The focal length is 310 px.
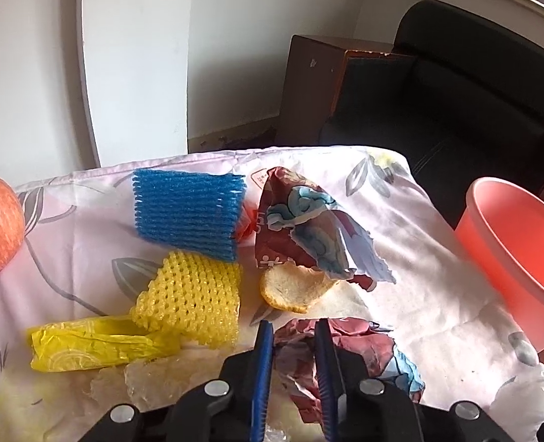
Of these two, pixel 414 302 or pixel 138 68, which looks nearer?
pixel 414 302

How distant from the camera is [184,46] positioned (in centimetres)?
68.0

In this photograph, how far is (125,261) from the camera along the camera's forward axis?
21.6 centimetres

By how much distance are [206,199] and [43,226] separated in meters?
0.171

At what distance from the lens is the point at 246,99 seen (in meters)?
1.227

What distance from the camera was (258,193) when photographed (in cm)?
23.4

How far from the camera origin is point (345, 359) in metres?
0.090

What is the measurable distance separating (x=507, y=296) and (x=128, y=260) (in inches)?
12.59

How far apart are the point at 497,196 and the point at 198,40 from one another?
3.257 feet

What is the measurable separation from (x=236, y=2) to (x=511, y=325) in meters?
1.160

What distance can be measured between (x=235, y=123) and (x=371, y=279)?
3.950 ft

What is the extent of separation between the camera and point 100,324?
0.484ft

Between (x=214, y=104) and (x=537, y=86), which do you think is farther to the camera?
(x=214, y=104)

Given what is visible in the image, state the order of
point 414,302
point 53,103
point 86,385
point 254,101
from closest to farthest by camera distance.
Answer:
point 86,385 < point 414,302 < point 53,103 < point 254,101

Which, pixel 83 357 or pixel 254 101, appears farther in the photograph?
pixel 254 101

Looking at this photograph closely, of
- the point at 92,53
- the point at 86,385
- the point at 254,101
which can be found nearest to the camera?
the point at 86,385

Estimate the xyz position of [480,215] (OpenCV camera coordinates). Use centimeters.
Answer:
(19.7, -1.0, 24.9)

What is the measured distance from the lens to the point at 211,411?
6.6cm

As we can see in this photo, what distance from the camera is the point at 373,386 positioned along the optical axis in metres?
0.072

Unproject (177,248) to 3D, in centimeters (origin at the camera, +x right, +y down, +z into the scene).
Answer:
(-7.1, 1.9, 22.4)

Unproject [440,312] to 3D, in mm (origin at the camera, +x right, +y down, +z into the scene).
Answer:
(132, 70, 211)

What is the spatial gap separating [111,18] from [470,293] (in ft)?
2.577

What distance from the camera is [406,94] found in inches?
38.47
